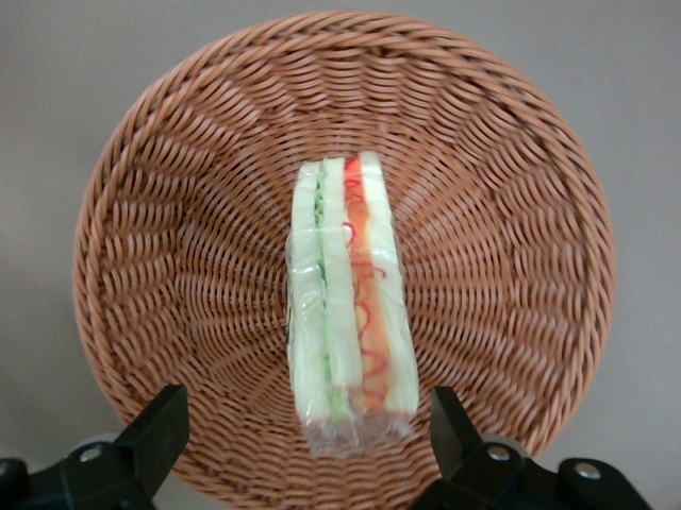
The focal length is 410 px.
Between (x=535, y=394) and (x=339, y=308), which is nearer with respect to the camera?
(x=339, y=308)

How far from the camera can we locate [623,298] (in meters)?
0.271

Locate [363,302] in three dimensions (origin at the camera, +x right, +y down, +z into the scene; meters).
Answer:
(0.008, 0.017, 0.173)

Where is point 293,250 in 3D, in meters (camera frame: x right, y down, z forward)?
(-0.024, -0.005, 0.197)

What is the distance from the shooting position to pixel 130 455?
0.112m

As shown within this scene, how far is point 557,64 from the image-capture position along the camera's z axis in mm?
244

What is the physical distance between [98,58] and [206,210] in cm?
11.5

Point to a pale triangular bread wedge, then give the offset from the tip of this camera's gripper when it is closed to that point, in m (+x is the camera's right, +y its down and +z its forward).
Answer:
[350, 308], offset (0.015, -0.033, 0.007)

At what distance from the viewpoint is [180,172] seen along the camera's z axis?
243 mm

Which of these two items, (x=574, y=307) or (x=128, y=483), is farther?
(x=574, y=307)

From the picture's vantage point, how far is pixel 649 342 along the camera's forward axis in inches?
10.87

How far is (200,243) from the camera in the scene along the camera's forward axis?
0.866 feet

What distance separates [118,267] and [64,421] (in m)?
0.157

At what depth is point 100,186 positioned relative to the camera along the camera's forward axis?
0.702ft

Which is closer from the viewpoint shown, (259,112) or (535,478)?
(535,478)

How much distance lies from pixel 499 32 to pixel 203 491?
0.328 meters

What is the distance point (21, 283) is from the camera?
287 millimetres

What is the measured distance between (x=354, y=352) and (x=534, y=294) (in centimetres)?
14.6
